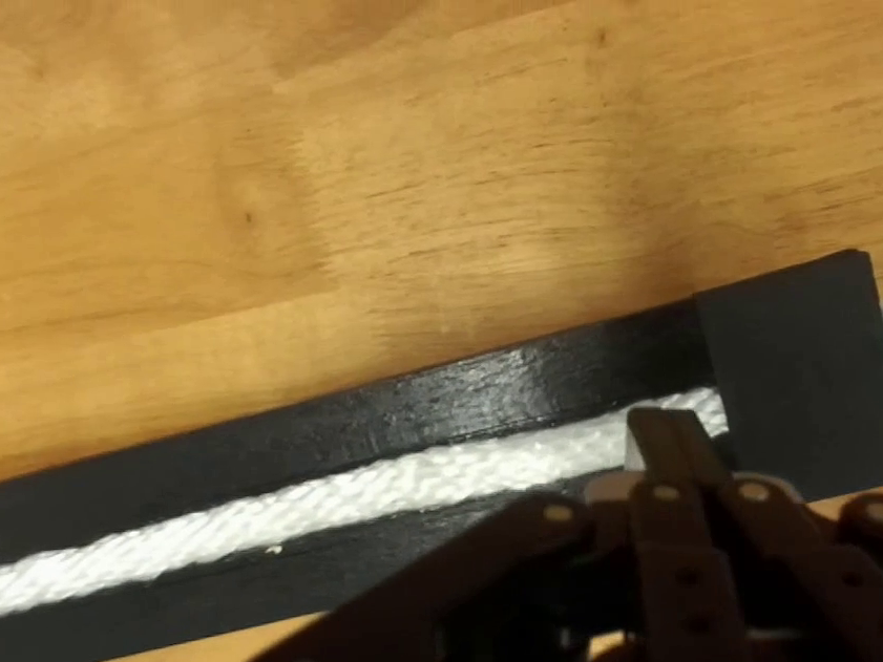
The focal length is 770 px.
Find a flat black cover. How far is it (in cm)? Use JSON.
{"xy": [804, 379], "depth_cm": 22.5}
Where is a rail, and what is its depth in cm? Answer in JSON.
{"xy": [484, 388], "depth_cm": 23.5}
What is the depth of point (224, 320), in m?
0.29
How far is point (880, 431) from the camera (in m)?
0.23
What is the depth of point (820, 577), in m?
0.10
